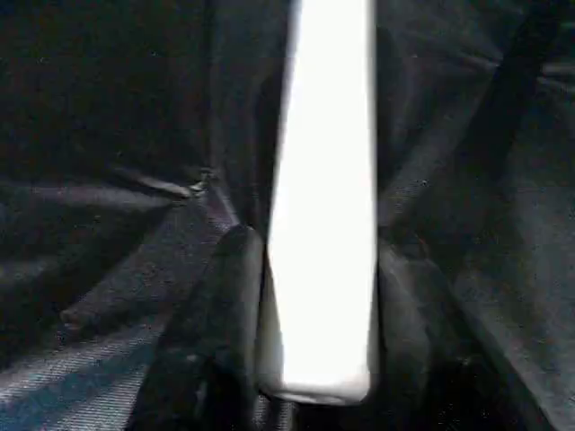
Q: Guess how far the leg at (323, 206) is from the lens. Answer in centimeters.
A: ~10.5 cm
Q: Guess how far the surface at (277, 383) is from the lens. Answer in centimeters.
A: ~8.6 cm
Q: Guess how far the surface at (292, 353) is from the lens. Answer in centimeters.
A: ~8.7 cm
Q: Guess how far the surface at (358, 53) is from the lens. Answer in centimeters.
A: ~12.2 cm
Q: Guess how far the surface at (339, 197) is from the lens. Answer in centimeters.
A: ~10.6 cm
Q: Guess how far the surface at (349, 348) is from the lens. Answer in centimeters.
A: ~8.8 cm
